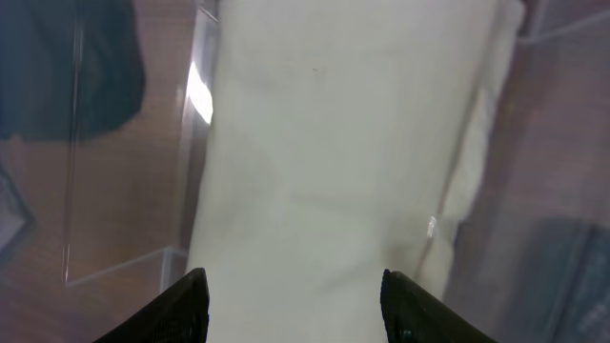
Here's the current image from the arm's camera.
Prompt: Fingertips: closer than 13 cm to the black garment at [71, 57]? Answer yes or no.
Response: No

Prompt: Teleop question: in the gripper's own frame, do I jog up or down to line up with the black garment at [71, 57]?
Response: Up

